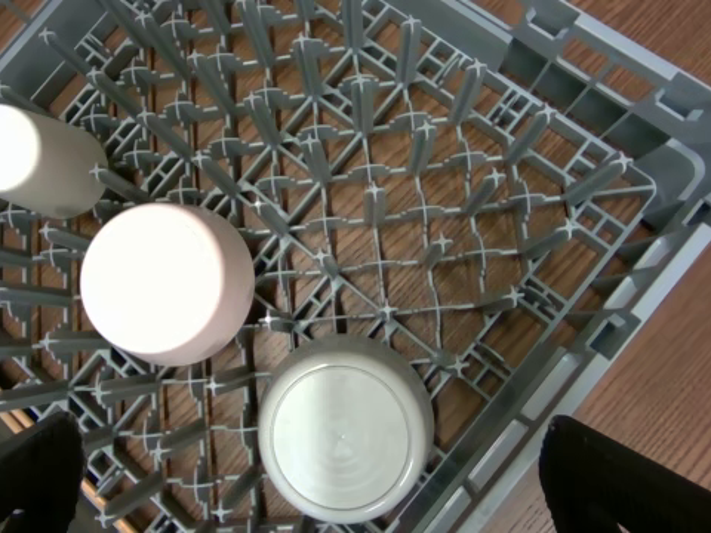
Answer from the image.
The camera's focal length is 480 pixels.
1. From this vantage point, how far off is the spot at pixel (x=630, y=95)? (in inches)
13.5 in.
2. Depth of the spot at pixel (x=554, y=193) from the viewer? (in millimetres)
382 mm.
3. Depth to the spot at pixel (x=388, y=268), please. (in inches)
15.0 in.
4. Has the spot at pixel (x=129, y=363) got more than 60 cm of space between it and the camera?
No.
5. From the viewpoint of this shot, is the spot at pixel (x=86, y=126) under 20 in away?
Yes.
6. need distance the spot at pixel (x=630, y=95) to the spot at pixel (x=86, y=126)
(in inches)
16.6 in.
